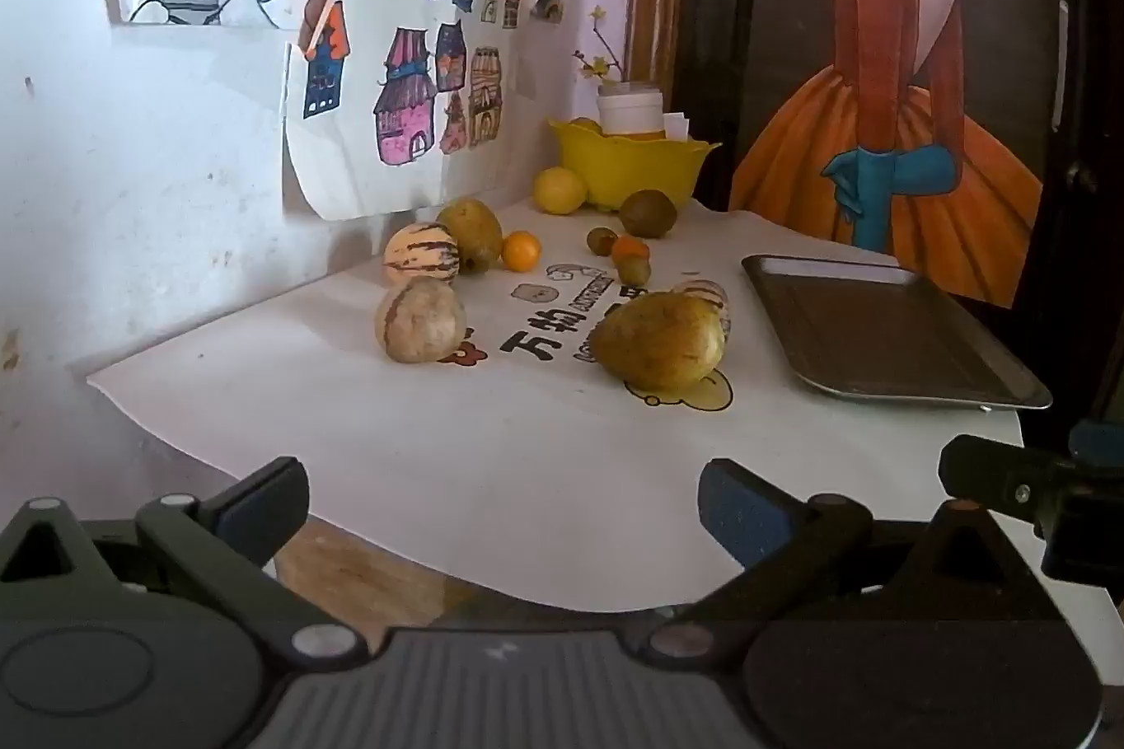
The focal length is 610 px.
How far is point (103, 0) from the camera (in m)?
0.21
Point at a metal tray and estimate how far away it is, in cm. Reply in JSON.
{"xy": [857, 329], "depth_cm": 42.8}
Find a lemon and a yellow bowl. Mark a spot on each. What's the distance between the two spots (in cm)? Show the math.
Lemon: pixel (559, 191), depth: about 68.5 cm
Yellow bowl: pixel (614, 166), depth: about 68.2 cm
Offset in the image plane: about 7.1 cm
Depth offset = 68.5 - 68.2 = 0.3 cm
Straight-line distance = sqrt(offset in the image plane^2 + depth offset^2) = sqrt(7.1^2 + 0.3^2) = 7.1 cm
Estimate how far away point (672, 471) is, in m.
0.25
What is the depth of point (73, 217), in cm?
23.8
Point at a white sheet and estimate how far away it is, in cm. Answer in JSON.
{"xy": [527, 478], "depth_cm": 24.1}
